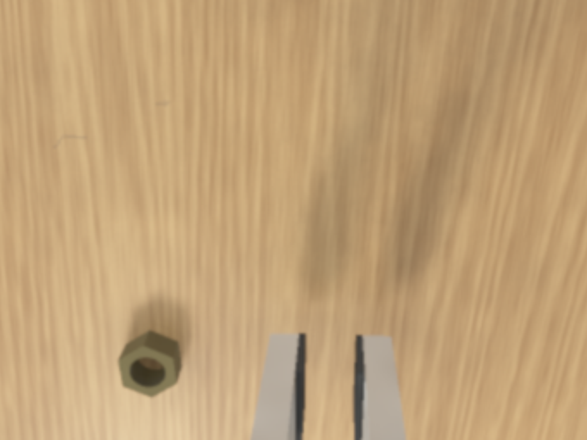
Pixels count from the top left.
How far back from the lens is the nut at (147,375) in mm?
188 mm.
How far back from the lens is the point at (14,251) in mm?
176 mm.
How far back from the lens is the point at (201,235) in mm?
173 mm.
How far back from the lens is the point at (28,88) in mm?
158 mm.
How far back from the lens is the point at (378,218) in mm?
170 mm.
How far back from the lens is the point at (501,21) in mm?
148 mm.
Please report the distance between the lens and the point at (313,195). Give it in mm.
167 mm.
